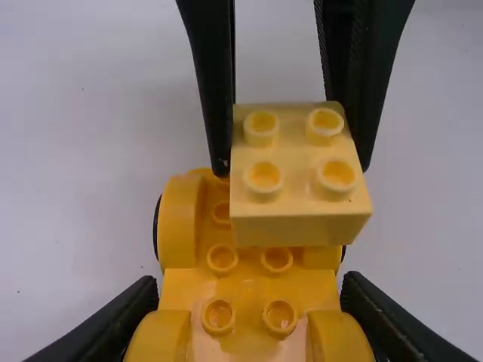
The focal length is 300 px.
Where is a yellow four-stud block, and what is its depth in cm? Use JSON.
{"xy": [300, 161], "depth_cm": 7.5}
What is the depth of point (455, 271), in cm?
11.4
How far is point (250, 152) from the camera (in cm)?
7.8
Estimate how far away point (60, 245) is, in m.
0.121
